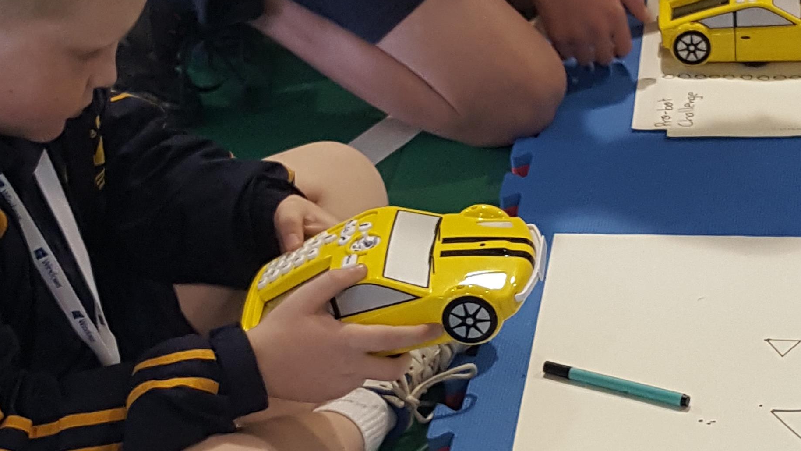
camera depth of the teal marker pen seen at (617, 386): 7 ft.
